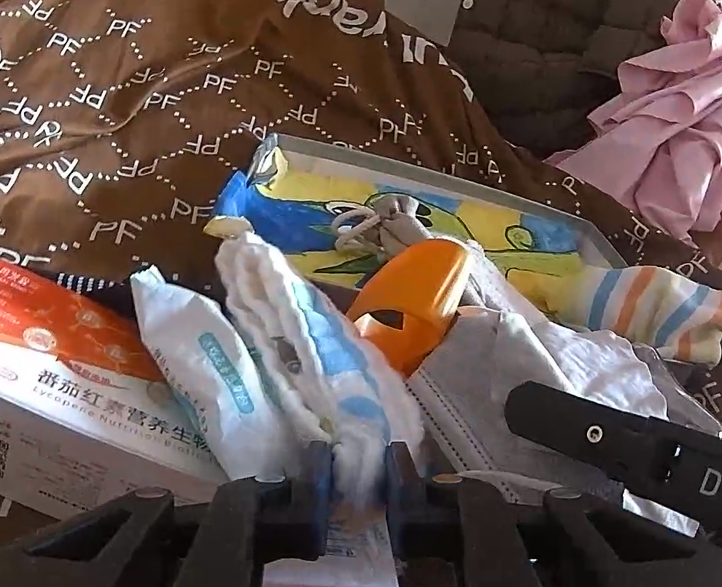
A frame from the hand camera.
distance pixel [22, 479] and the orange-and-white box at [47, 385]
approx. 35 millimeters
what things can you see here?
there's a fuzzy blue and white cloth item, a white packet, an orange and white box, an orange plastic object, a colorful picture in a shallow tray, striped fabric, grey and white cloth-like items, a black tool and some pink fabric.
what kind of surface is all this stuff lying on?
it's lying on brown fabric printed with white pf letters and dotted lines.
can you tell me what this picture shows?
a gripper is holding a fuzzy blue and white cloth item over a messy pile of household things on patterned brown fabric.
